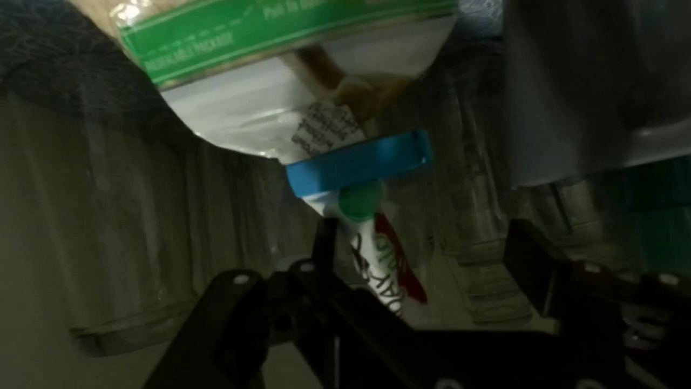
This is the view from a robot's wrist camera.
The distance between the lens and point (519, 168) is 17.2 centimeters.
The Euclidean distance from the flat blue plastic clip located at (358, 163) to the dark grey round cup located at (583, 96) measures 8.5 centimeters.
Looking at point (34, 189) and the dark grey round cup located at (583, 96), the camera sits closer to the dark grey round cup located at (583, 96).
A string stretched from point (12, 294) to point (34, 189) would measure 5.4 centimeters.
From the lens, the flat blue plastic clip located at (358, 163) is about 13.3 centimeters away.
